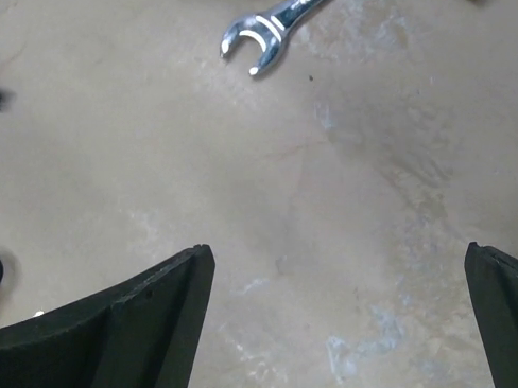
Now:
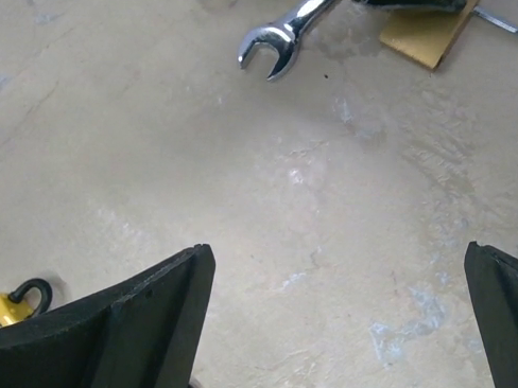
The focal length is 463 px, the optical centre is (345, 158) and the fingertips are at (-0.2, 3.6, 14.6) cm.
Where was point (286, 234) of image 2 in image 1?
[253, 238]
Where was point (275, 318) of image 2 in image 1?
[233, 321]
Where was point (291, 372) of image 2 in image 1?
[244, 376]
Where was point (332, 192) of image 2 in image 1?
[304, 200]
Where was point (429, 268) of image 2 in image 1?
[393, 289]
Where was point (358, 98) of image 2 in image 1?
[341, 105]
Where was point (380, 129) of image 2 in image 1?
[360, 141]
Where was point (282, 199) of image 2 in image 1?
[253, 201]
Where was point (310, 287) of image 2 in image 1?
[271, 294]
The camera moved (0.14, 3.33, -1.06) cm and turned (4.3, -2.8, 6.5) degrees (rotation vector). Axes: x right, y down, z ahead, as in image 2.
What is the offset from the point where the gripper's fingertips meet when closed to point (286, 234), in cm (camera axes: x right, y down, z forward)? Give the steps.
In image 1: (253, 238)
Lens distortion: small
Corrected for the turn = (253, 238) rotated by (-4.3, 2.8, -6.5) degrees = (287, 282)
Parallax in y = 282 - 234 = 48 px
Pixels from centre = 282 - 158 = 124 px
Depth = (focal length · move down - pixels from centre · move ahead) / parallax = (463 · 3.33 - 124 · (-1.06)) / 48 = (1541.79 - (-131.44)) / 48 = 1673.23 / 48 = 34.9 cm
Right of the camera = (x - centre x) · depth / focal length = (286 - 345) · 34.9 / 463 = -4.4 cm
Down from the camera = (y - centre y) · depth / focal length = (234 - 158) · 34.9 / 463 = 5.7 cm
From the fingertips = (right, down, depth) - fingertips = (-4.4, 5.7, 34.9) - (-0.2, 3.6, 14.6) = (-4.2, 2.1, 20.3) cm
Between the fingers? no
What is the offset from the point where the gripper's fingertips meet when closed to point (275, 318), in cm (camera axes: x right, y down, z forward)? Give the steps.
In image 1: (233, 321)
Lens distortion: small
Corrected for the turn = (233, 321) rotated by (-4.3, 2.8, -6.5) degrees = (275, 370)
Parallax in y = 370 - 318 = 52 px
Pixels from centre = 370 - 158 = 212 px
Depth = (focal length · move down - pixels from centre · move ahead) / parallax = (463 · 3.33 - 212 · (-1.06)) / 52 = (1541.79 - (-224.72)) / 52 = 1766.51 / 52 = 34.0 cm
Right of the camera = (x - centre x) · depth / focal length = (275 - 345) · 34.0 / 463 = -5.1 cm
Down from the camera = (y - centre y) · depth / focal length = (318 - 158) · 34.0 / 463 = 11.7 cm
From the fingertips = (right, down, depth) - fingertips = (-5.1, 11.7, 34.0) - (-0.2, 3.6, 14.6) = (-4.9, 8.1, 19.4) cm
Between the fingers? no
